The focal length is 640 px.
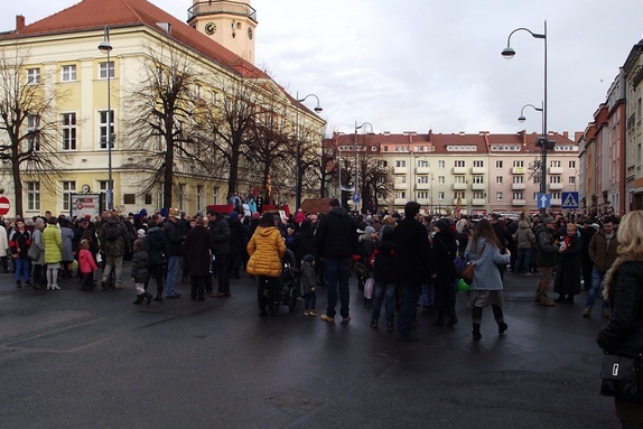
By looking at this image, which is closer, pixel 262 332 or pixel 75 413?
pixel 75 413

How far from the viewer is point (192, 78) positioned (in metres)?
40.6

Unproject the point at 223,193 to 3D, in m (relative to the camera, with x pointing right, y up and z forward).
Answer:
(-8.66, 1.87, 56.03)

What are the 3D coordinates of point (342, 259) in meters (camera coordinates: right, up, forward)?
(0.36, -0.78, 11.10)

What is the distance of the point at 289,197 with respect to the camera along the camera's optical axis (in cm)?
6510

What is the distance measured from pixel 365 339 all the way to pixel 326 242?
2173 mm

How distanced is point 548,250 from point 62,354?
9704 millimetres

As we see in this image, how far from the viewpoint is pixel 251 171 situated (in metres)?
48.4

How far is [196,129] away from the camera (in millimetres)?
37675

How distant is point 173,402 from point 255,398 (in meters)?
0.81

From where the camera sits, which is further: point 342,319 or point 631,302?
point 342,319

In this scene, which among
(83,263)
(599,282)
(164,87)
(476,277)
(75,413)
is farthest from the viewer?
(164,87)

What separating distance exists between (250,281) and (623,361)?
48.2 ft

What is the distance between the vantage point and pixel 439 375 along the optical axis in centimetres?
744

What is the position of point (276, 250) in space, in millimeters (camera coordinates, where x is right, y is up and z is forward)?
(-828, -654, 11564)

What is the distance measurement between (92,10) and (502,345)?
4877cm

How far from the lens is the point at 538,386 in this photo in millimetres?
7025

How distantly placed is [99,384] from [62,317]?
519 centimetres

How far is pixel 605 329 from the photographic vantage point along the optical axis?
406 cm

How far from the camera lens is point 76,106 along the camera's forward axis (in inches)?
1862

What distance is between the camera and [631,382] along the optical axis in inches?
152

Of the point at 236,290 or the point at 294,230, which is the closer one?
the point at 236,290

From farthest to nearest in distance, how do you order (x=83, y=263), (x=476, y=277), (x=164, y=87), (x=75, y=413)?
(x=164, y=87), (x=83, y=263), (x=476, y=277), (x=75, y=413)
